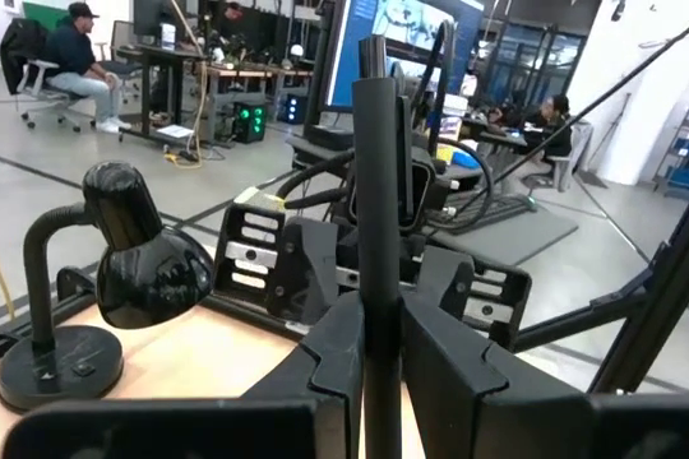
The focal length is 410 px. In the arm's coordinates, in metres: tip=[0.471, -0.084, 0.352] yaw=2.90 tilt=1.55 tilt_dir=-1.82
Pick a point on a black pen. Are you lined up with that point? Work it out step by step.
Black pen: pixel (374, 191)
Where the gripper would land if lowered straight down: (377, 305)
Gap right in the picture ≈ -0.009 m
Gap up in the picture ≈ 0.000 m
Picture right, in the arm's axes = (cos(yaw), sin(yaw)) = (cos(2.90), sin(2.90)) = (-0.971, 0.239)
Picture up, in the arm's axes = (-sin(yaw), cos(yaw)) = (-0.239, -0.971)
Move = gap right × picture right + gap up × picture up = -0.009 × (-0.971, 0.239) + 0.000 × (-0.239, -0.971) = (0.009, -0.002) m
New position = tip + move = (0.471, -0.084) + (0.009, -0.002) = (0.480, -0.086) m
Length of the move = √(0.009² + (-0.002)²) = 0.009 m
Lined up (within 0.02 m)? 0.009 < 0.02, so yes
